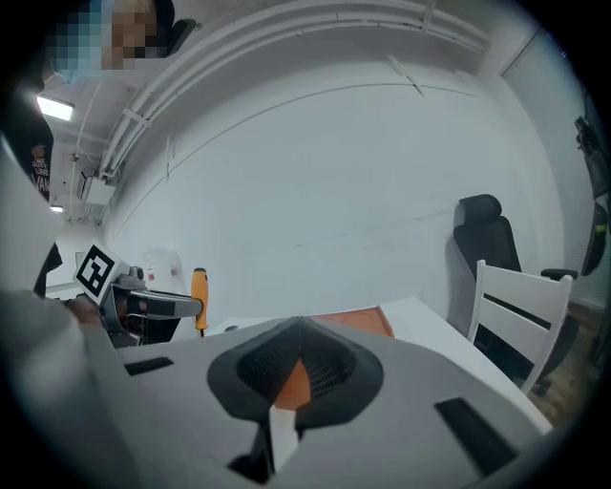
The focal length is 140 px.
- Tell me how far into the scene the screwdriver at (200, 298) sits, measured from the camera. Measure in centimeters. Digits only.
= 18.6
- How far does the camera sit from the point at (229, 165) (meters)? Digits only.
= 0.941
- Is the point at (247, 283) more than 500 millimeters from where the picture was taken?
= yes
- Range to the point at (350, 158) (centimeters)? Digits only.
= 76.1
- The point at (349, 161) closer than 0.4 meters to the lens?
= no
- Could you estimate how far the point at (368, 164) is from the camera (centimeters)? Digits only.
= 74.1
